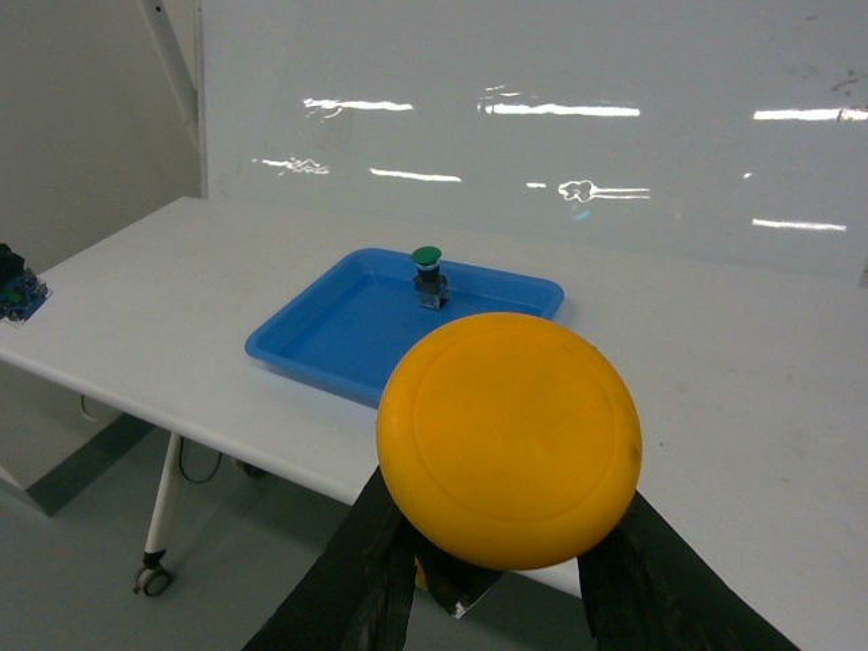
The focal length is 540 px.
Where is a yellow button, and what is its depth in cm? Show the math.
Position in the image: (510, 440)
Opposite edges: (377, 441), (640, 441)
Size in the image = 640 − 377 = 263 px
Actual size ≈ 3.7 cm
Depth = focal length × actual size ÷ size in the image = 540 × 3.7 ÷ 263 = 7.6 cm
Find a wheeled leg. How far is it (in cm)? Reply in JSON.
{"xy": [152, 579], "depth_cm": 119.6}
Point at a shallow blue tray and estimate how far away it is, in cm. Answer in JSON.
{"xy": [339, 339], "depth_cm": 68.0}
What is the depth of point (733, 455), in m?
0.489
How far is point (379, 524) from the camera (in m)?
0.073
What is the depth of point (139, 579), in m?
1.188
